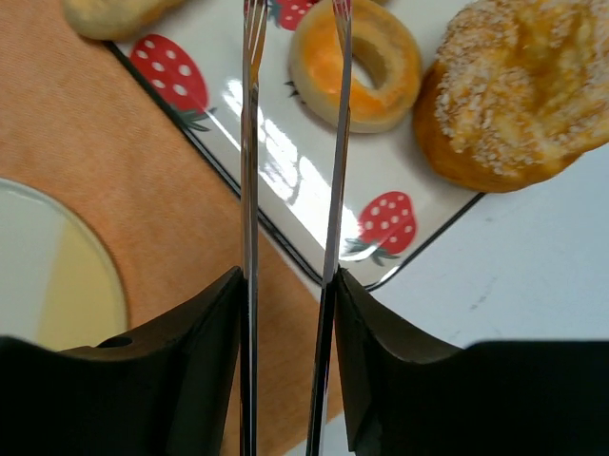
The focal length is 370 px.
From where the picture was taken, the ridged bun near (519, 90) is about 9.0 in away.
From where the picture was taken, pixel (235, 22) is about 10.8 in away.
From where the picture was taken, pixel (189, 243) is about 10.6 in away.
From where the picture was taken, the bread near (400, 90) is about 9.9 in away.
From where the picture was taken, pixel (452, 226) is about 11.9 in away.
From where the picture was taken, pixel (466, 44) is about 8.6 in away.
